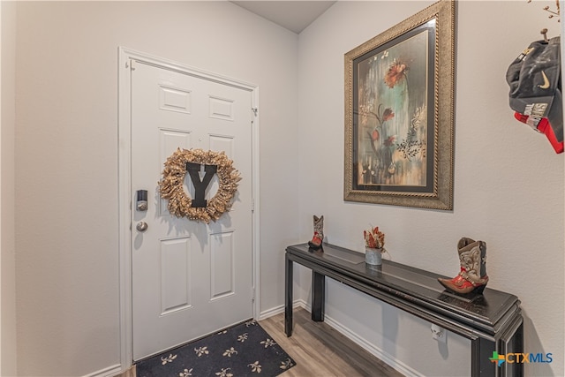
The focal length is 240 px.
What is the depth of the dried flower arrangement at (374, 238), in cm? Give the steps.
Edge pixels: (375, 226), (375, 249)
Real size ~ 15.1 cm
Size in the image = 249 - 226 = 23 px
Distance from the camera = focal length * real size / size in the image = 240 * 15.1 / 23 = 157.6 cm
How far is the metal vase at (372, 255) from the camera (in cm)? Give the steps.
Edge pixels: (373, 248), (373, 265)
Real size ~ 11.6 cm
Size in the image = 265 - 248 = 17 px
Distance from the camera = focal length * real size / size in the image = 240 * 11.6 / 17 = 163.8 cm
